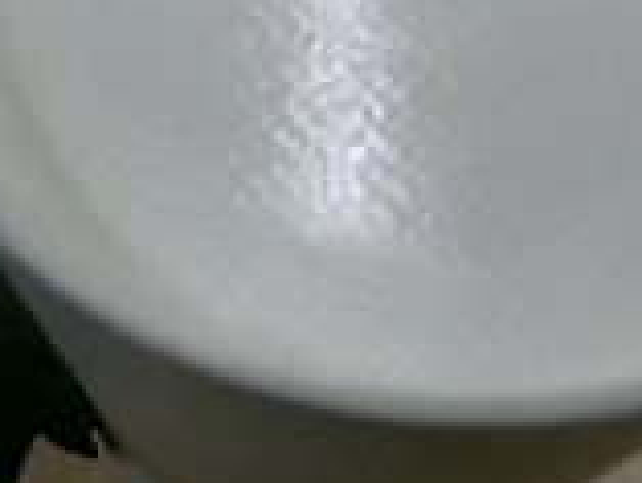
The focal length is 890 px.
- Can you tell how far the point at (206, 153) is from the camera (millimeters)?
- 50 millimeters
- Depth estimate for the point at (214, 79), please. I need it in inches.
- 2.0 inches
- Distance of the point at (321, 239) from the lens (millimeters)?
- 48 millimeters
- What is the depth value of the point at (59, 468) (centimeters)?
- 23.1 centimeters
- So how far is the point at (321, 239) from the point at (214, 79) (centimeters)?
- 1.1 centimeters
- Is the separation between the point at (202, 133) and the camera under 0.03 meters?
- no
